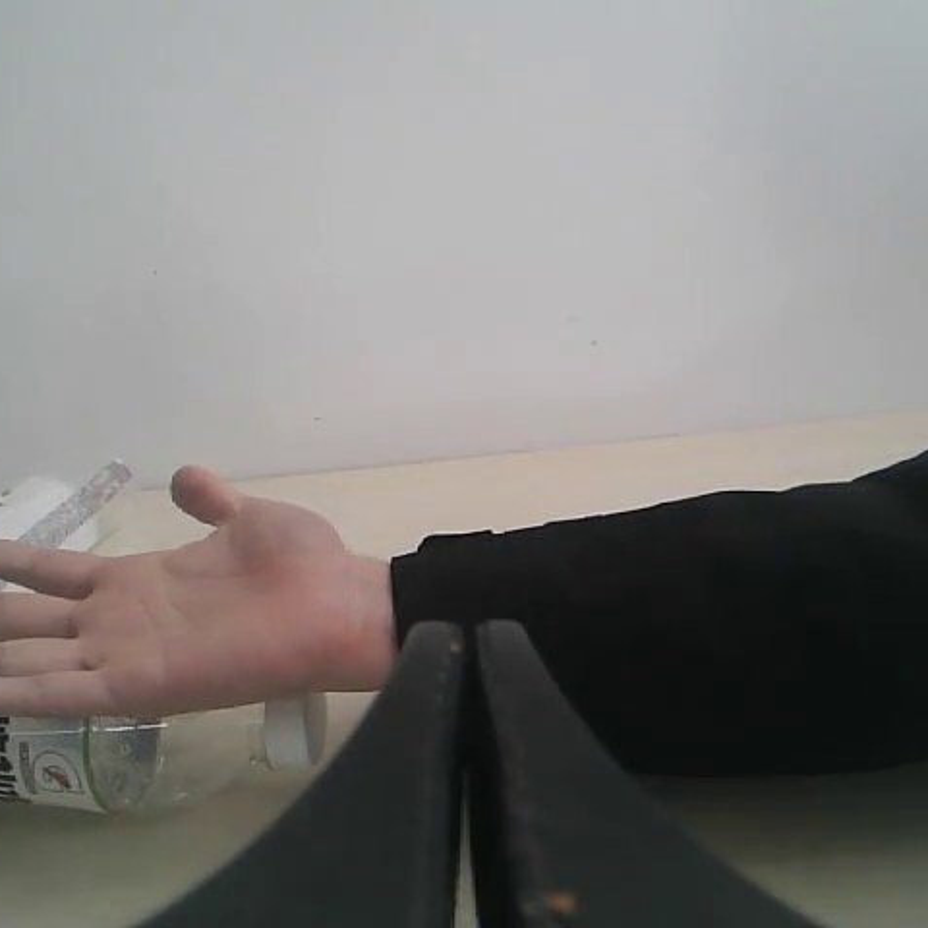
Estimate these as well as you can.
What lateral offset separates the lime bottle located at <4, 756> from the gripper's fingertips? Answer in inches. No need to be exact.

Roughly 7 in to the left.

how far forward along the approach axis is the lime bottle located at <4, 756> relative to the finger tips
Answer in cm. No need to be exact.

Roughly 21 cm ahead of the tips.

